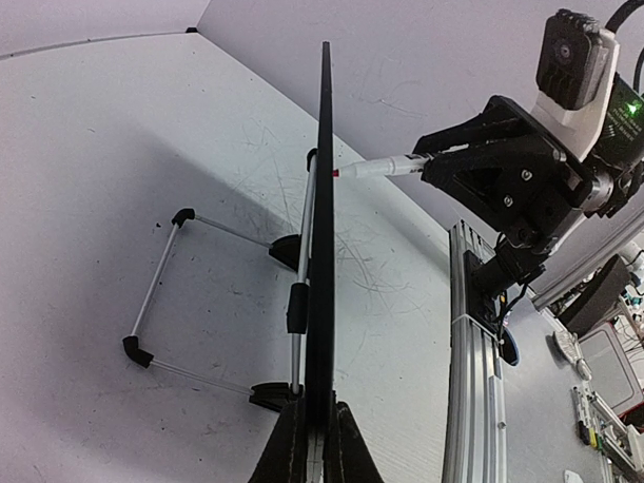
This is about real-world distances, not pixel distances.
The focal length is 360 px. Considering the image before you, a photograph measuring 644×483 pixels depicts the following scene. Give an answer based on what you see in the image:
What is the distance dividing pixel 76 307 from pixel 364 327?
0.29 metres

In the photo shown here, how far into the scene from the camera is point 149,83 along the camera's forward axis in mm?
441

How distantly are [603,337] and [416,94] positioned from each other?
4.740 ft

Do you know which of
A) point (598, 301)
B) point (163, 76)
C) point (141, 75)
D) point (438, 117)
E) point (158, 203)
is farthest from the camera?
point (598, 301)

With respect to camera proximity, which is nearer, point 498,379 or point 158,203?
point 158,203

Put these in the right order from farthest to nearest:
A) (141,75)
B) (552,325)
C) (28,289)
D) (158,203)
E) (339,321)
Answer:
(552,325), (141,75), (339,321), (158,203), (28,289)

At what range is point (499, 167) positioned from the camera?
0.591 ft

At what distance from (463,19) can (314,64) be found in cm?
31.5

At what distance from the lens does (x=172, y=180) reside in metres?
0.36

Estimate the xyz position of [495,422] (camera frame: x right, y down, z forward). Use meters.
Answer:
(0.225, 0.235, 0.389)

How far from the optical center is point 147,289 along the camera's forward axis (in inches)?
10.39

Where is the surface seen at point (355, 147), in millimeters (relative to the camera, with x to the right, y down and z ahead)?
(71, -197, 730)

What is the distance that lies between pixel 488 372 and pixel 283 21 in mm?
754

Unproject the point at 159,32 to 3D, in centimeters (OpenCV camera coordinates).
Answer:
(-33.9, -43.5, 60.9)

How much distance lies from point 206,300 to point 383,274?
26.1 cm

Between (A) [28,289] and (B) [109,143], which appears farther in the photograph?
(B) [109,143]

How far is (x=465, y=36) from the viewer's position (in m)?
0.57

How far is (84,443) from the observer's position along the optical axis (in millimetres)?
164

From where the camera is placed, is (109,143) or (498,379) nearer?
(109,143)

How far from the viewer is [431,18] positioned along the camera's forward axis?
572 millimetres

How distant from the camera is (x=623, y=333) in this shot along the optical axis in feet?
3.95

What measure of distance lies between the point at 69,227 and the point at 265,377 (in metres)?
0.21

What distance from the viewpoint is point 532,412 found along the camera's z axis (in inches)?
18.84
